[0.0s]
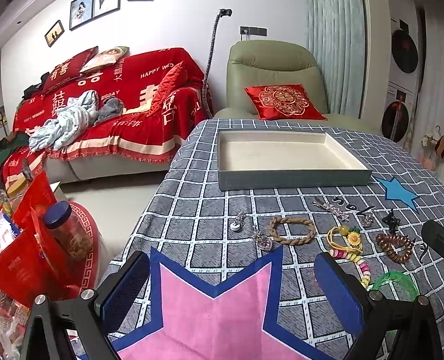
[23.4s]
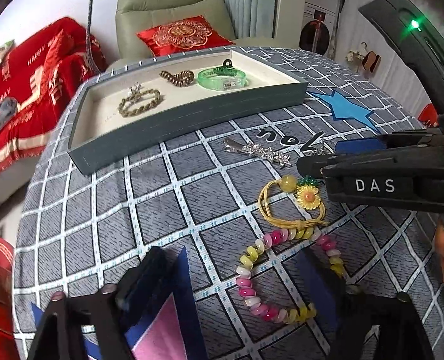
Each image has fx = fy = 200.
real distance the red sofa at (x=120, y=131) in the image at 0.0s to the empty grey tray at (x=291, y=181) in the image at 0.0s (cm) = 109.8
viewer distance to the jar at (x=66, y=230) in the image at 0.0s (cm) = 39.6
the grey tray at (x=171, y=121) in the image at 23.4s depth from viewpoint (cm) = 18.1
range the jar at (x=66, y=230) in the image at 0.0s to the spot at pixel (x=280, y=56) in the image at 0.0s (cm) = 162.6
